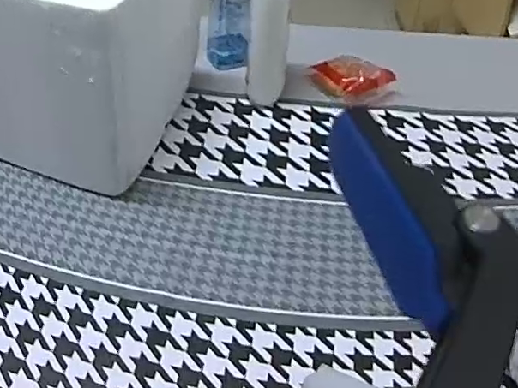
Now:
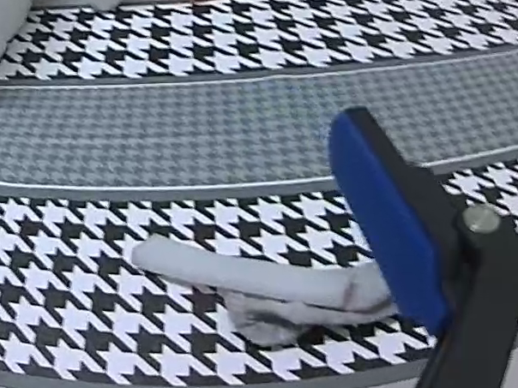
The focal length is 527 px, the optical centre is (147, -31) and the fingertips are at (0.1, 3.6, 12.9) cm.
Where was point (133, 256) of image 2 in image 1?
[301, 383]
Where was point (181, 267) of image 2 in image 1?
out of view
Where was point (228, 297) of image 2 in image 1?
out of view
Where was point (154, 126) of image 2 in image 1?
[319, 248]
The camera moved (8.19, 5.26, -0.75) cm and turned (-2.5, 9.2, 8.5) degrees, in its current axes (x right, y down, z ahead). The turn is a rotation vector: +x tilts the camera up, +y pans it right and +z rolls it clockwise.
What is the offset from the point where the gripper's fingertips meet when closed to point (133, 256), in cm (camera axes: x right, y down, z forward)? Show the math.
In image 1: (301, 383)
Lens distortion: too large to triangulate
Estimated depth ~ 22.3 cm
Right of the camera ~ -0.7 cm
Down from the camera ~ 13.6 cm
From the fingertips = (right, down, depth) - fingertips = (-0.7, 13.6, 22.3) - (0.1, 3.6, 12.9) = (-0.8, 10.0, 9.4) cm
Between the fingers? no
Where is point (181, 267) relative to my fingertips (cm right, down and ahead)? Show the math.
In image 1: out of view, so can't triangulate
Estimated depth ~ 21.2 cm
Right of the camera ~ 1.5 cm
Down from the camera ~ 13.6 cm
From the fingertips = (right, down, depth) - fingertips = (1.5, 13.6, 21.2) - (0.1, 3.6, 12.9) = (1.4, 10.0, 8.3) cm
Between the fingers? no
